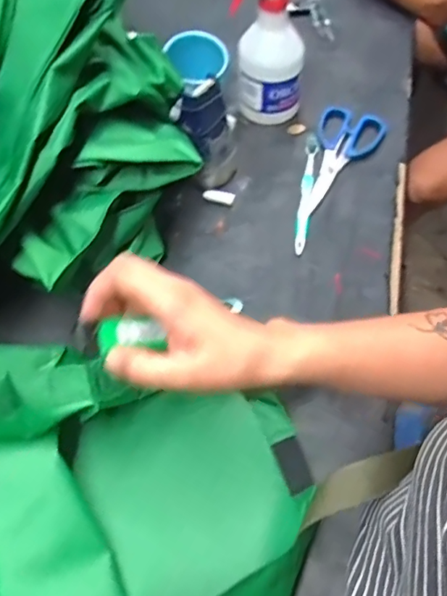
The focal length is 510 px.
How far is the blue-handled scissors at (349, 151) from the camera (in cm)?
61.9
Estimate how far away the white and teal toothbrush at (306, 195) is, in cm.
59.7
